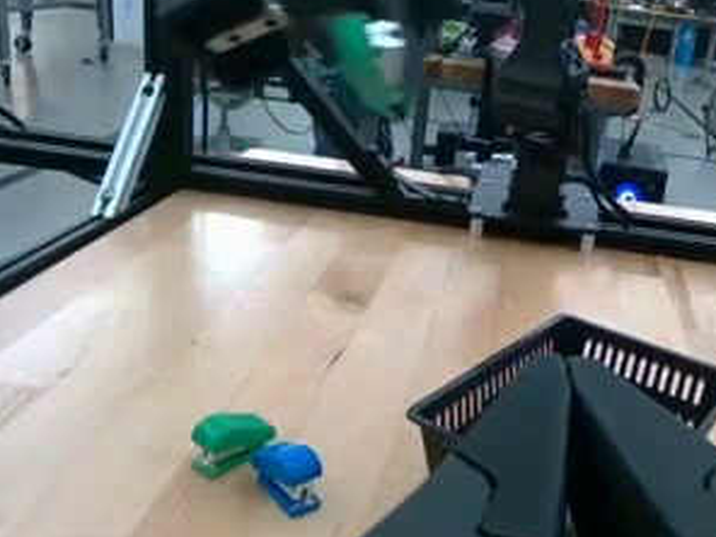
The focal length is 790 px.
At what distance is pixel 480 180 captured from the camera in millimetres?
812

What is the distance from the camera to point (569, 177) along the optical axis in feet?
2.555

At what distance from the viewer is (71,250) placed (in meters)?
0.648

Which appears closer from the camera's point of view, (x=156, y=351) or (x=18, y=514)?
(x=18, y=514)

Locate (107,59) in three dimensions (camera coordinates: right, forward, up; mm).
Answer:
(-1297, 4439, 1113)

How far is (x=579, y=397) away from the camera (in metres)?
0.087

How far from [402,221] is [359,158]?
0.073 meters

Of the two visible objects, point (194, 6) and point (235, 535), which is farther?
point (194, 6)

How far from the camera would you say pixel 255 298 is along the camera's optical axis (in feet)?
1.911

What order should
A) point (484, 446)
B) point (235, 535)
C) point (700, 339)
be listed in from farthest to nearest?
point (700, 339), point (235, 535), point (484, 446)

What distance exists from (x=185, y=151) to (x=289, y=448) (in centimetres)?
47.8

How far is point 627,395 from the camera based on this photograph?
8.6 cm

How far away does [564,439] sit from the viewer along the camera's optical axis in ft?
0.253

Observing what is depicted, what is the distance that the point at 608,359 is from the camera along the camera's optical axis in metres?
0.433

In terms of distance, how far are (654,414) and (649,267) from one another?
654mm

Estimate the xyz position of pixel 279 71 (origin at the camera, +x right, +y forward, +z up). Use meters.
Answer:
(-0.038, 0.414, 0.101)

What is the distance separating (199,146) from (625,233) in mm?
437

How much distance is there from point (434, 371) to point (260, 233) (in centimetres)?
26.5

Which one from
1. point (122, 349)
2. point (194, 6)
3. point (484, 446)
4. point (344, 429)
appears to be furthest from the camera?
point (122, 349)

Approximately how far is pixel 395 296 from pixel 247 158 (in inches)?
12.53

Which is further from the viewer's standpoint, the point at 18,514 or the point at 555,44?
the point at 555,44

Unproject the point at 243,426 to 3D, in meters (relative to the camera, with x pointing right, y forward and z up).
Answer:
(-0.053, 0.397, -0.077)

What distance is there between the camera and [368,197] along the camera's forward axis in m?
0.773
